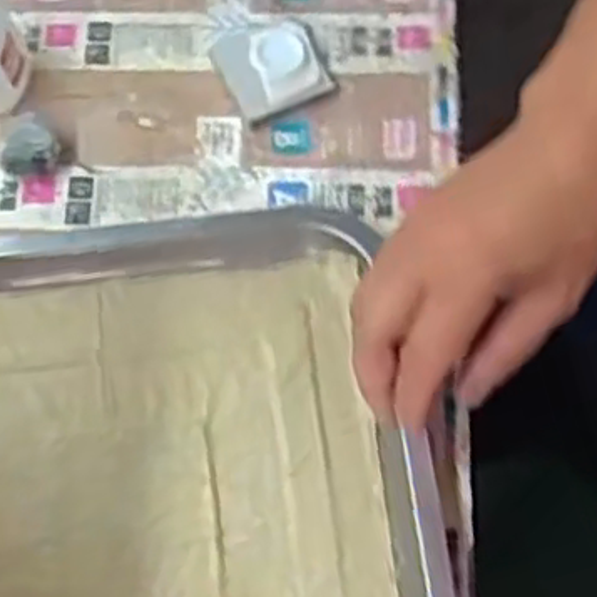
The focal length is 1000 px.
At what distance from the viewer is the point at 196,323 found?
18.82 inches

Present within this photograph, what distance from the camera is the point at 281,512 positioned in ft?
1.462

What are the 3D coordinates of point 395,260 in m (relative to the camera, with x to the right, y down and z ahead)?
(0.039, -0.016, 0.414)

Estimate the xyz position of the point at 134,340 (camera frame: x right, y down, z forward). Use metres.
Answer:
(-0.078, 0.020, 0.475)

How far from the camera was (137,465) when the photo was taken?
455 mm

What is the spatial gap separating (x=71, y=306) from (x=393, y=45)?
0.706 ft

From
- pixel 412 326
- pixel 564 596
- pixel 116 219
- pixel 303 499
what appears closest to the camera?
pixel 412 326

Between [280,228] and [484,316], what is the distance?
0.119 meters

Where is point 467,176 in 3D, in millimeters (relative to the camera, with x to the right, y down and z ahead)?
(69, -51, 427)

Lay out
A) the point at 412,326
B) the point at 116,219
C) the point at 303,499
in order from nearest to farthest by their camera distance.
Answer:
1. the point at 412,326
2. the point at 303,499
3. the point at 116,219

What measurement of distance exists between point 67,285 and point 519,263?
0.693 ft

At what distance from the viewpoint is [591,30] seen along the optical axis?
16.66 inches

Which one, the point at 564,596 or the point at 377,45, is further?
the point at 564,596

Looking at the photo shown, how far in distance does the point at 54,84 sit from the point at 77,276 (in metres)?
0.120

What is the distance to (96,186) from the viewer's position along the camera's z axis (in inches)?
19.97

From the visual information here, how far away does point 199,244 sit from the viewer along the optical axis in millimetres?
478

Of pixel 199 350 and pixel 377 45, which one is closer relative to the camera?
pixel 199 350

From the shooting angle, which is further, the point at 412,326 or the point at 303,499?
the point at 303,499

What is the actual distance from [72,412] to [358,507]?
13.9cm

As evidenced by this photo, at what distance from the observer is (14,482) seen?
1.469 ft

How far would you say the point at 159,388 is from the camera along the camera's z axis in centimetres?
46.7

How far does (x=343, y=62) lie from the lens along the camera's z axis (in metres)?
0.531

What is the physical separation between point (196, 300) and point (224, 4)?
169 millimetres
